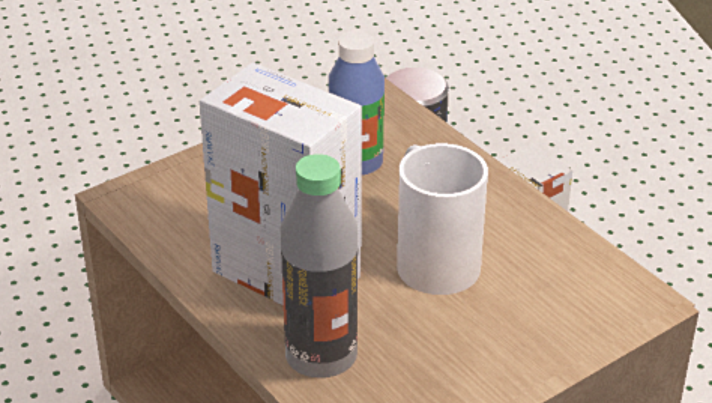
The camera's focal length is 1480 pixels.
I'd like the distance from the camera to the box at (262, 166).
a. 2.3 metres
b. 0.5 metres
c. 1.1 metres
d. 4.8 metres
c
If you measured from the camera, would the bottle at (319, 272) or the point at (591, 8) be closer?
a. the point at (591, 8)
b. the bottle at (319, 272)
b
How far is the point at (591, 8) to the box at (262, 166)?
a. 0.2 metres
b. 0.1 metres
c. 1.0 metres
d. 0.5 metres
c
